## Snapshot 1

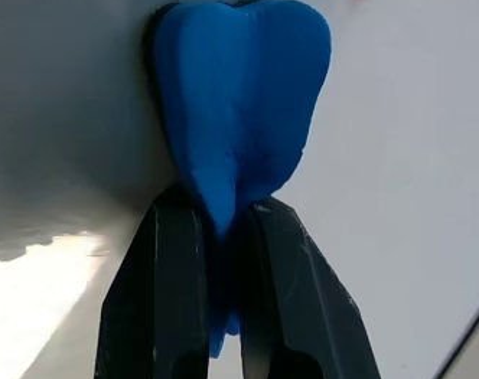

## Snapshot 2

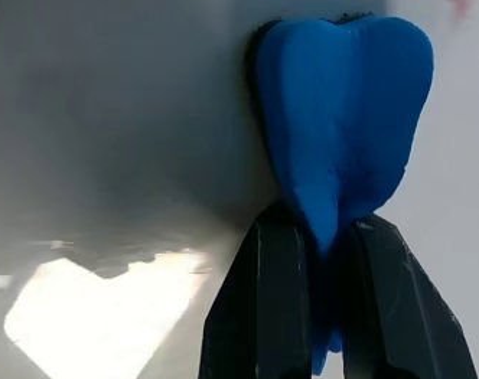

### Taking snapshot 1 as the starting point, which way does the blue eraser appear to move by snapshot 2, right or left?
Right

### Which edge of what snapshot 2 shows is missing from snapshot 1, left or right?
Left

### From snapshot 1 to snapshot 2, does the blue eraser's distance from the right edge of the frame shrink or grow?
Shrink

